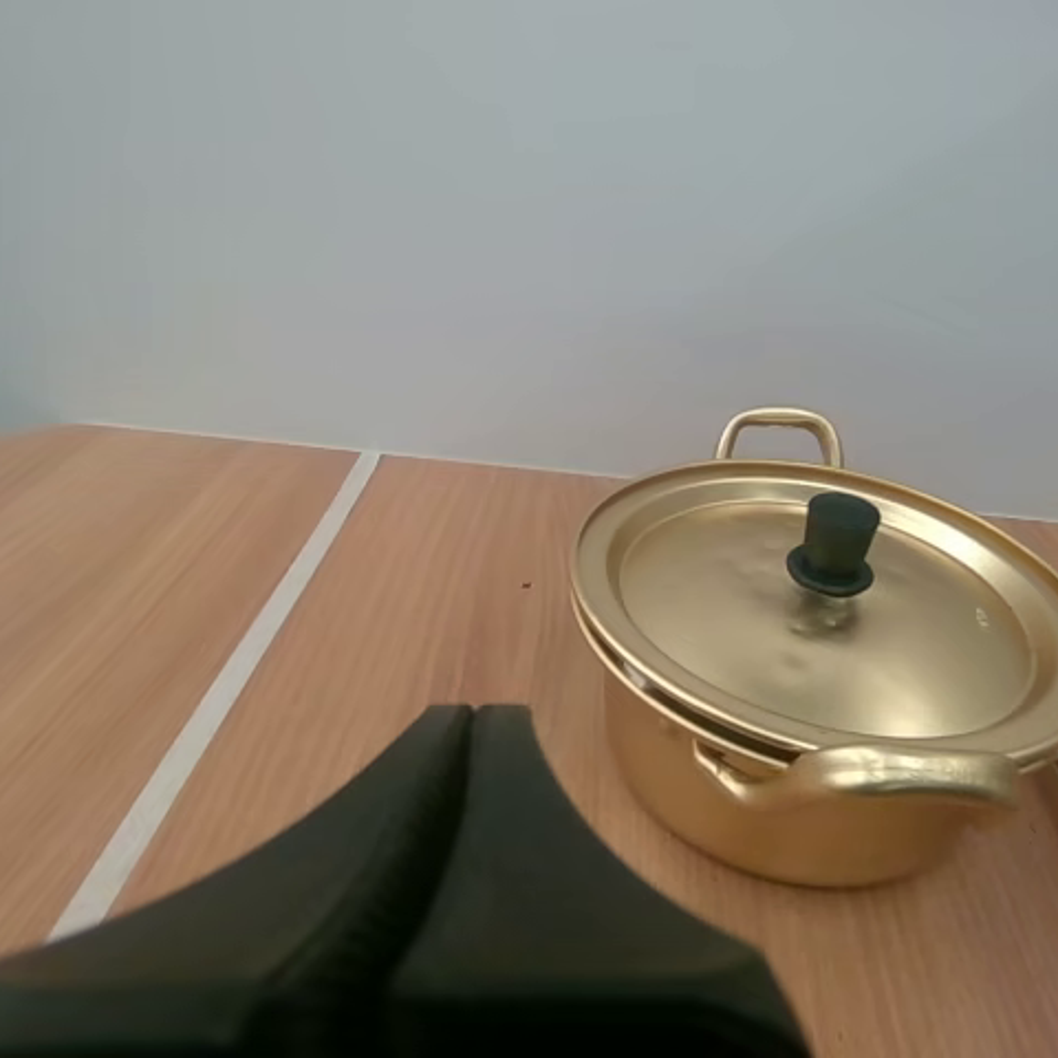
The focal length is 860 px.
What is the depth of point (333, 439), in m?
0.504
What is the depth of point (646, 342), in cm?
45.7
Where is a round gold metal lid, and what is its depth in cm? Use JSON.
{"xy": [966, 649], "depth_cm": 25.9}
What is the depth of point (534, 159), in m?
0.415
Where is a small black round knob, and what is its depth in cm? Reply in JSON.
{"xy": [829, 560], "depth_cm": 27.0}
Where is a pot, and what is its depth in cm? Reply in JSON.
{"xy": [845, 662], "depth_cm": 24.7}
